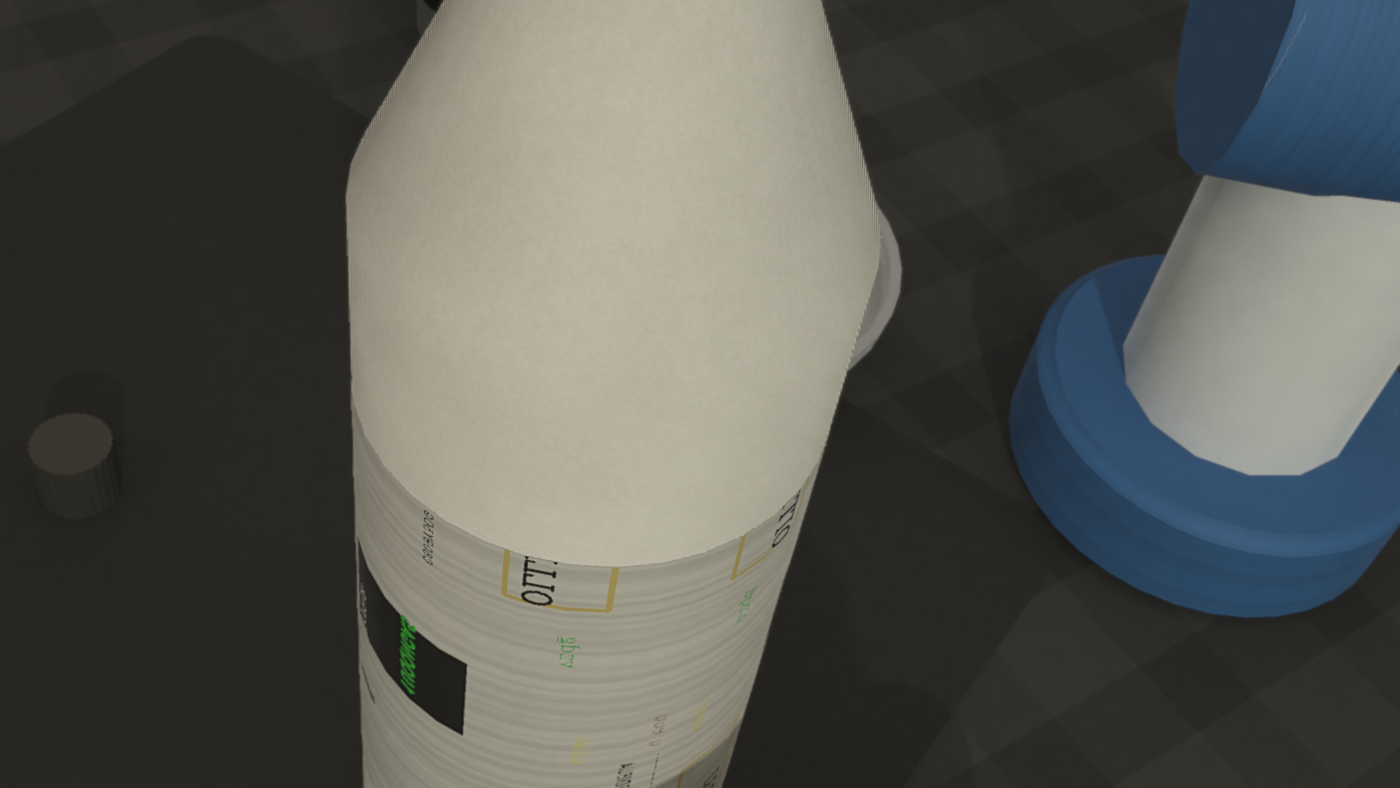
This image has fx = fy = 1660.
distance camera to the spot at (1395, 395): 45 centimeters
depth at the spot at (25, 781): 36 centimeters
camera-nearest of the spot at (342, 258) and the spot at (658, 484): The spot at (658, 484)
farther from camera (the spot at (674, 243) vs the spot at (835, 513)): The spot at (835, 513)
the spot at (1347, 171) distance from lens: 34 centimeters
spatial distance the spot at (342, 258) to the spot at (835, 513): 16 centimeters
the spot at (1395, 395) / the spot at (658, 484) distance: 30 centimeters
